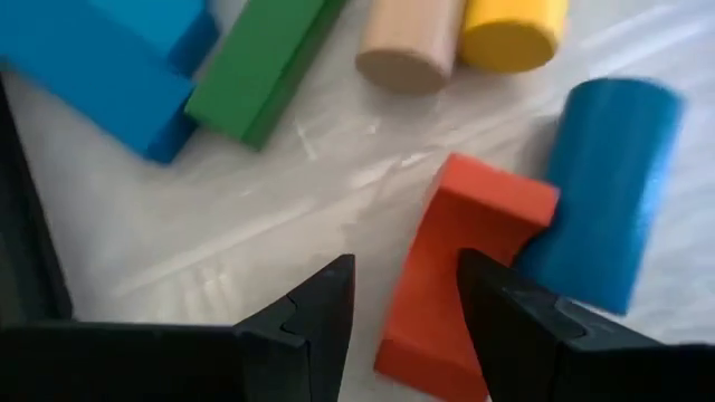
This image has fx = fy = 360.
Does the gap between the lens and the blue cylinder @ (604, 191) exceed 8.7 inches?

no

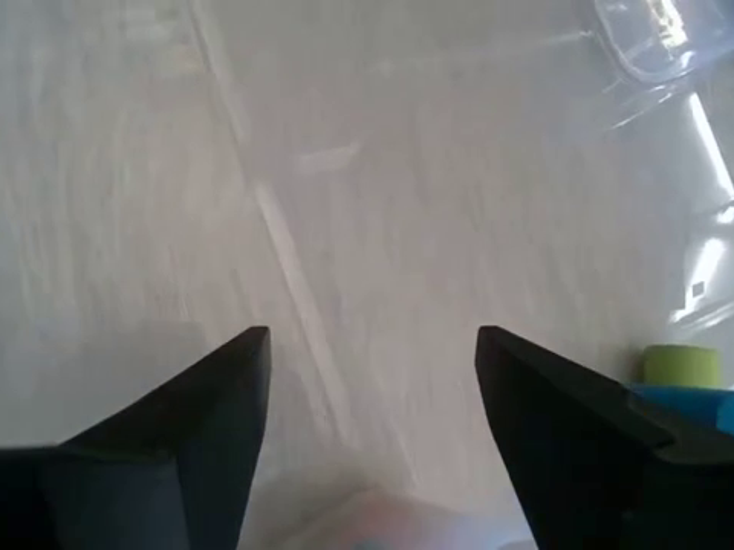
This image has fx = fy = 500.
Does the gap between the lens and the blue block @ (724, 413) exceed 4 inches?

yes

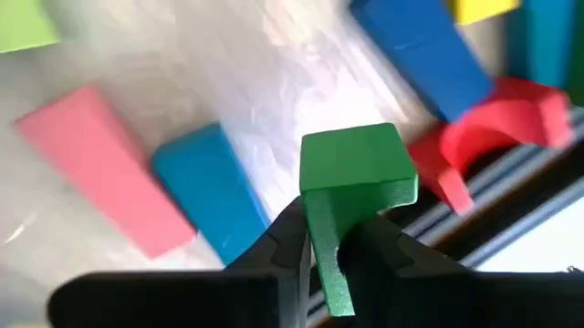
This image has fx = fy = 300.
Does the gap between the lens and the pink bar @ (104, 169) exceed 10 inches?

no

